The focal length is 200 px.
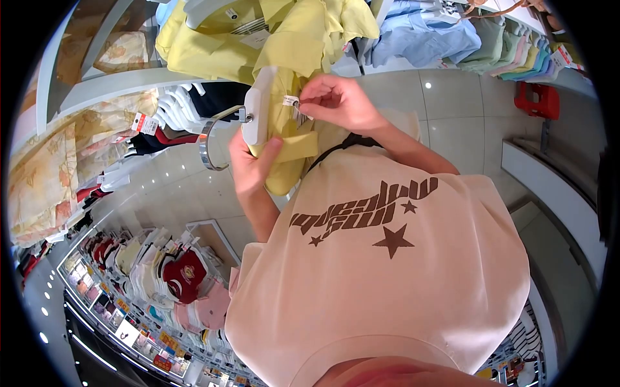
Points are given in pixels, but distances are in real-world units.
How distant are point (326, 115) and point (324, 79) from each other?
0.059m

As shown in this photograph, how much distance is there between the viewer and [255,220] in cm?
38.6

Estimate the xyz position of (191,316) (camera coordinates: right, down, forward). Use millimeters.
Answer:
(-1274, 1276, 1534)

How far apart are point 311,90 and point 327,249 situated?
0.780 feet

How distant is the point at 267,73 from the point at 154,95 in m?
0.390

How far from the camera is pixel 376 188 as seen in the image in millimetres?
283

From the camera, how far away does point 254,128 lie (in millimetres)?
216

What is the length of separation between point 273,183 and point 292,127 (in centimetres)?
10.7

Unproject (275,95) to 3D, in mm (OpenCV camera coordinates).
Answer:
(-53, -152, 265)

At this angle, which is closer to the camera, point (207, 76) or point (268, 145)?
point (268, 145)

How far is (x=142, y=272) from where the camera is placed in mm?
1203

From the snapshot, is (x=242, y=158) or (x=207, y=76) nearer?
(x=242, y=158)

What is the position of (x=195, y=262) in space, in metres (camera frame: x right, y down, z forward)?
(-1.120, 0.629, 1.609)

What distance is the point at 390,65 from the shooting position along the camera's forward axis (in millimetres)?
1068

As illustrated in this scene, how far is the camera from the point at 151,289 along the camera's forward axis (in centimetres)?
123.5

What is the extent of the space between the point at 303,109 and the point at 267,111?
0.060 meters

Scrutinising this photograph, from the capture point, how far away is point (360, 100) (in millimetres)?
265

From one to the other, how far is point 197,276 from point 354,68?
2.247 metres

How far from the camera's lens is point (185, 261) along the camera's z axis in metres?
1.526

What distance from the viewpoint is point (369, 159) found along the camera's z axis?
0.338 metres
